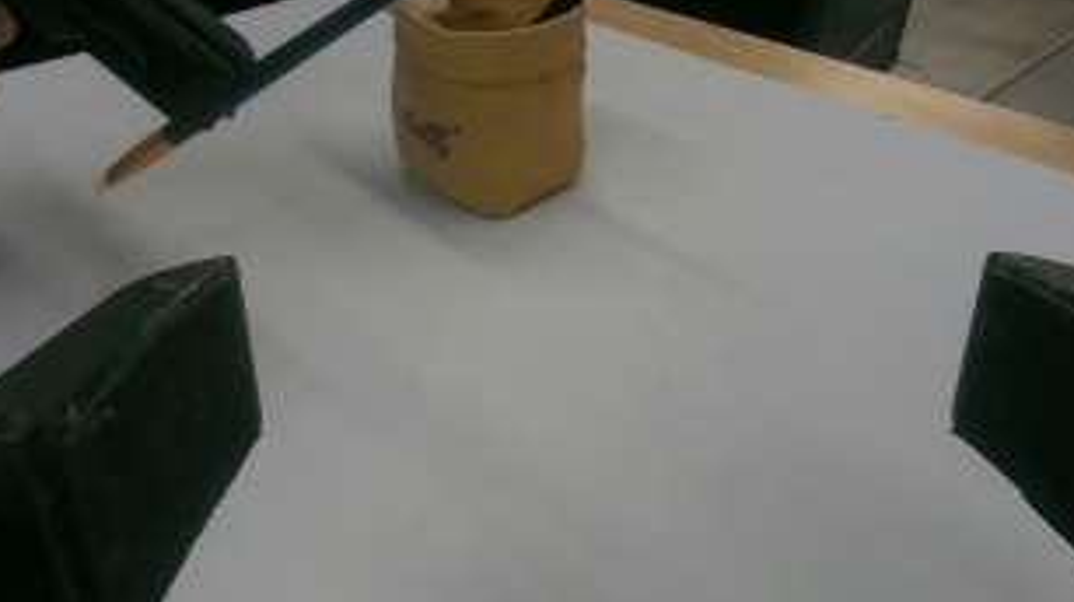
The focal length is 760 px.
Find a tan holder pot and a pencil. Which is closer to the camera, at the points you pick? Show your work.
Tan holder pot: pixel (488, 71), depth ≈ 27.2 cm
Pencil: pixel (299, 50), depth ≈ 21.3 cm
Depths: 21.3 < 27.2
Closer to the camera: pencil
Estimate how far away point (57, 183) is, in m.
0.344
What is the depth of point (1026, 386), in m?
0.081
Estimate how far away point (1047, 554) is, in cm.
18.8
